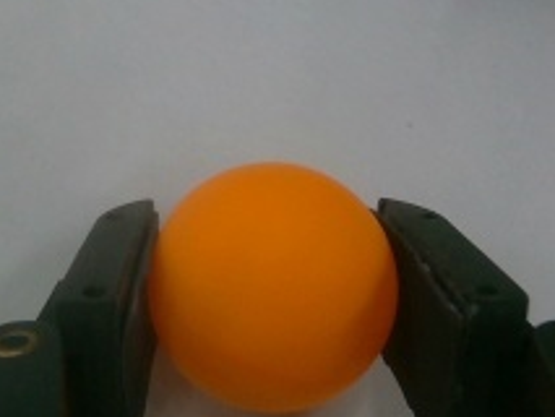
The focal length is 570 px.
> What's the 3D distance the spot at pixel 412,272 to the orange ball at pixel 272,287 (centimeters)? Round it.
about 2 cm
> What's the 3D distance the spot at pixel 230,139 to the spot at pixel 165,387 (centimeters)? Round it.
about 6 cm
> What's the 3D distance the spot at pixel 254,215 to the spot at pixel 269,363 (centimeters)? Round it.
about 2 cm
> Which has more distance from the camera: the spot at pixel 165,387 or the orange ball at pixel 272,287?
the spot at pixel 165,387
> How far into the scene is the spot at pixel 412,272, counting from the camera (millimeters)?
about 82 mm
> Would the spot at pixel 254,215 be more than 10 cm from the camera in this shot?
no
